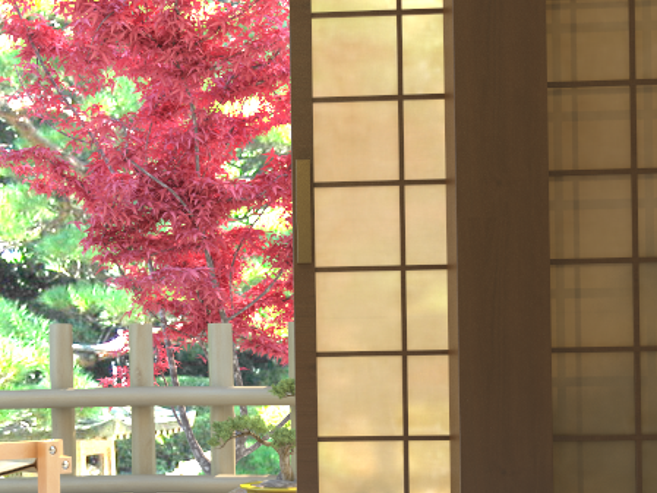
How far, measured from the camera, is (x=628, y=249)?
3807 mm

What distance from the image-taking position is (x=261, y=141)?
10173 millimetres

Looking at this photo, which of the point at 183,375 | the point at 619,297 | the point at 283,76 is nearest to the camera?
the point at 619,297

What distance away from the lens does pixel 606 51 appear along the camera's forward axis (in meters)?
3.86

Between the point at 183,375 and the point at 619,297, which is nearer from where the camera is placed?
the point at 619,297

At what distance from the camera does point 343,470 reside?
3814 millimetres

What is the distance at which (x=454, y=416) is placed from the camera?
3.73 m

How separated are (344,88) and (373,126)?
5.6 inches

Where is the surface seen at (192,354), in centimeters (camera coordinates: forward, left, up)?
(996, 105, -83)

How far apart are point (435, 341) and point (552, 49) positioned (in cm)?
89

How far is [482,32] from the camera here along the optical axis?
3746mm

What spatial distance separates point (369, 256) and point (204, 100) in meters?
3.69

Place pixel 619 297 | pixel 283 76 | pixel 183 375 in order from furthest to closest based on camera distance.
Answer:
pixel 183 375 > pixel 283 76 > pixel 619 297

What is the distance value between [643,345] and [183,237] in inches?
131

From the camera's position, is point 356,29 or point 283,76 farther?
point 283,76

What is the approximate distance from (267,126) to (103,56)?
1.95 metres

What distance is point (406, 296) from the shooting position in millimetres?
3866

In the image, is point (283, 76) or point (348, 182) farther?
point (283, 76)

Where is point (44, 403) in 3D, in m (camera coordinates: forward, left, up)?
(6.22, 1.38, -0.76)

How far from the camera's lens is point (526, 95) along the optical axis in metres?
3.74

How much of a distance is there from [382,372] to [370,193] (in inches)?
20.7

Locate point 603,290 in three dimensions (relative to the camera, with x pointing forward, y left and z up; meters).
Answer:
(3.79, -0.77, -0.13)

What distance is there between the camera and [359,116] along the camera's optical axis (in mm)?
3915
